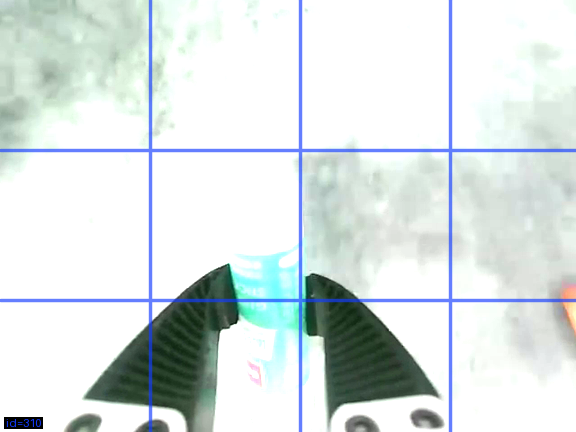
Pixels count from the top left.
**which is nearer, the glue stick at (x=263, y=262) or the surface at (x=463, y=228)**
the glue stick at (x=263, y=262)

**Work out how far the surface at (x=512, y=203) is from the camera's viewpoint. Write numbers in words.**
thirteen centimetres

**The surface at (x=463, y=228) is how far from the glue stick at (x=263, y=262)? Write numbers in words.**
seven centimetres

